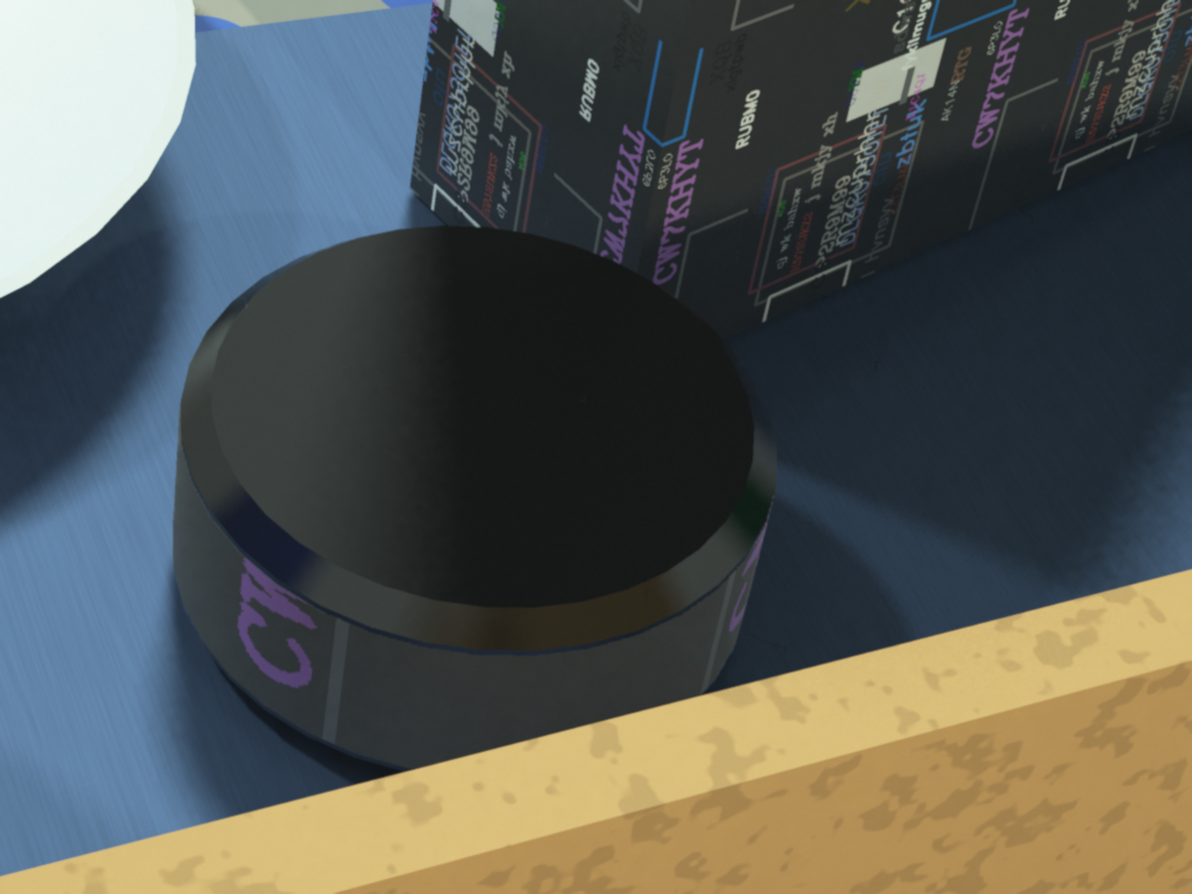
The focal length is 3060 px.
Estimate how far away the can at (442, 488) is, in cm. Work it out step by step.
Physical span ≈ 8.7 cm
Endpoints: (173, 558), (765, 406)
Span in the image = √((765 - 173)² + (558 - 406)²) = 611 px
Depth = focal length · physical span / span in the image = 3060 · 8.7 / 611 = 43.6 cm
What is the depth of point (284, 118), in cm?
52.6
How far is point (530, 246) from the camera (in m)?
0.457
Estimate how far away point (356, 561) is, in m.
0.407
